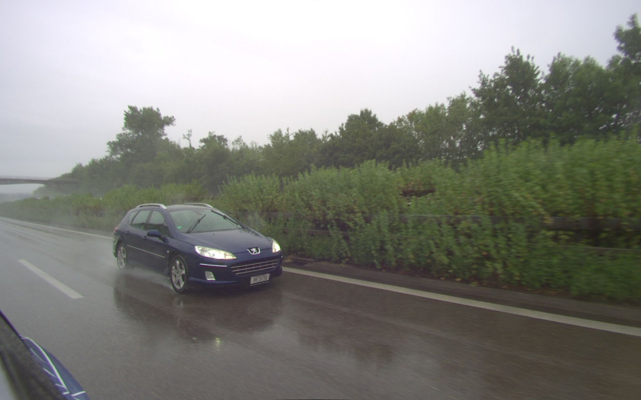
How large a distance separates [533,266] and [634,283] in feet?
3.67

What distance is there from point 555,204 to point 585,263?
905 millimetres

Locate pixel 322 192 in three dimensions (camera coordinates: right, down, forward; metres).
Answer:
(0.18, -0.15, 8.31)

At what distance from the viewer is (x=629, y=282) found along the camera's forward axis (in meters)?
4.36

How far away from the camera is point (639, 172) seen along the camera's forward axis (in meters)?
4.60

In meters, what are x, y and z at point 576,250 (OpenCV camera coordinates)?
(3.72, 0.72, 4.74)

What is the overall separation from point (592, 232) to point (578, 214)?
0.31 m

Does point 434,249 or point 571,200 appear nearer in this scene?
point 571,200

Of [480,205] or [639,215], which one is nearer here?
[639,215]

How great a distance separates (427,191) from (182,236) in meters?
6.11

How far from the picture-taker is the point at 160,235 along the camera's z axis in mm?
6763

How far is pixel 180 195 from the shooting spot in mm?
16886

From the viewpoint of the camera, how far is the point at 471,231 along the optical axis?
571 centimetres

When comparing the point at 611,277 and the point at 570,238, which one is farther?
the point at 570,238

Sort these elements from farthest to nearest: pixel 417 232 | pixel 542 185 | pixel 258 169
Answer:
pixel 258 169, pixel 417 232, pixel 542 185

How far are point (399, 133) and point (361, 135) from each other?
4060 millimetres

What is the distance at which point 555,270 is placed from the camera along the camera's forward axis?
494cm

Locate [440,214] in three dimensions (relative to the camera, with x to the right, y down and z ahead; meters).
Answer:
(2.52, 0.31, 6.70)

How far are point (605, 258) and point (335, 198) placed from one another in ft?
15.9

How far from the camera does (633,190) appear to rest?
4.53 metres

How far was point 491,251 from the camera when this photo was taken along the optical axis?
5520 millimetres

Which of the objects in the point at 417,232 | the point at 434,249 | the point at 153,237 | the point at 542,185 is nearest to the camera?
the point at 542,185

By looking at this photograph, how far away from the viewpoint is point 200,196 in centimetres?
1712
